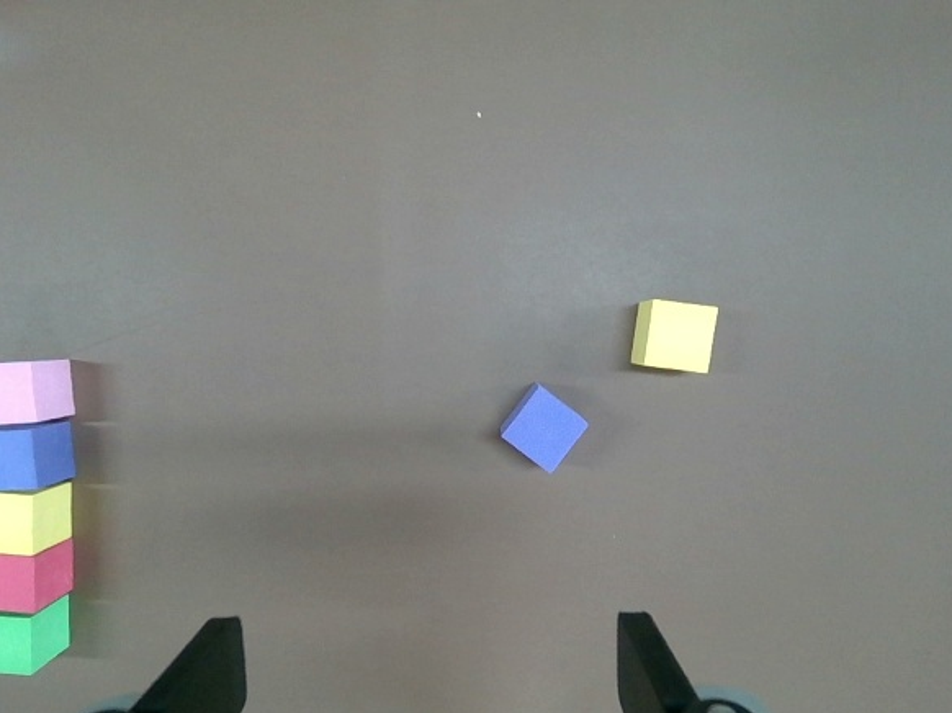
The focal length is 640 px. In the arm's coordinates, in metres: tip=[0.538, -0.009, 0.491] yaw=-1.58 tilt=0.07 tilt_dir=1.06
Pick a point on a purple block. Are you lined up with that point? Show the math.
Purple block: at (543, 426)
Going straight down, the gripper lands at: (486, 412)
Error right in the image ≈ 0.055 m
Error up in the image ≈ -0.006 m
Image right, in the arm's axes = (cos(yaw), sin(yaw)) = (cos(-1.58), sin(-1.58)) = (-0.009, -1.000)
Image up, in the arm's axes = (-sin(yaw), cos(yaw)) = (1.000, -0.009)
Move = error right * image right + error up * image up = 0.055 * (-0.009, -1.000) + (-0.006) * (1.000, -0.009) = (-0.006, -0.055) m
Goal = tip + move = (0.538, -0.009) + (-0.006, -0.055) = (0.532, -0.064) m
Distance to move = sqrt((-0.006)^2 + (-0.055)^2) = 0.055 m
Lined up (within 0.02 m)? 0.055 >= 0.02, so no
